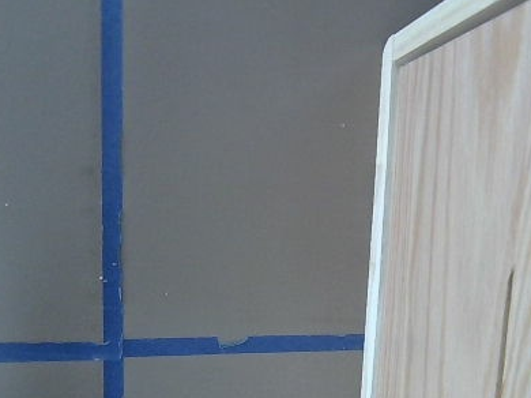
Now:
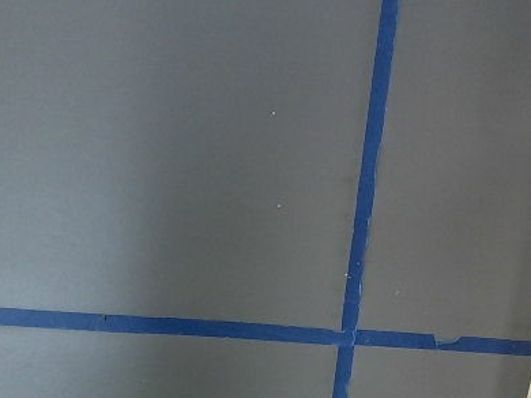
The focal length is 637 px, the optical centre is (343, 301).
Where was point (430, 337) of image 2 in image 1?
[213, 340]
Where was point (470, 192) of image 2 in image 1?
[235, 176]
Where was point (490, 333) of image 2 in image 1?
[282, 330]
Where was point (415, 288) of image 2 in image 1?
[187, 287]
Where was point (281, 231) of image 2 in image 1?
[13, 233]
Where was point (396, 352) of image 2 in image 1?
[175, 361]
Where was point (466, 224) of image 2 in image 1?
[236, 211]
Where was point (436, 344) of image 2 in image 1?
[220, 347]
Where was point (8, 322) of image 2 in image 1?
out of view
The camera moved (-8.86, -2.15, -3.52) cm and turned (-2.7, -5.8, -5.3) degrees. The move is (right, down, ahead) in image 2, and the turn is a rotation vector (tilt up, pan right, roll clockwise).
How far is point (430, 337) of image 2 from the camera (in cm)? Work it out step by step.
Match in image 1: (213, 340)
Lens distortion: small
Without the rotation = (213, 340) rotated by (2.7, 5.8, 5.3) degrees = (277, 301)
Shift in x = 277 − 430 = -153 px
Pixels from centre = 277 − 343 = -66 px
Depth = (focal length × move right − pixels from centre × move ahead) ÷ shift = (637 × (-8.86) − (-66) × (-3.52)) ÷ (-153) = (-5643.82 − 232.32) ÷ (-153) = -5876.14 ÷ (-153) = 38.4 cm
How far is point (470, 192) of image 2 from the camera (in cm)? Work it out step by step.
Match in image 1: (235, 176)
Lens distortion: small
Without the rotation = (235, 176) rotated by (2.7, 5.8, 5.3) degrees = (313, 140)
Shift in x = 313 − 470 = -157 px
Pixels from centre = 313 − 343 = -30 px
Depth = (focal length × move right − pixels from centre × move ahead) ÷ shift = (637 × (-8.86) − (-30) × (-3.52)) ÷ (-157) = (-5643.82 − 105.6) ÷ (-157) = -5749.42 ÷ (-157) = 36.6 cm
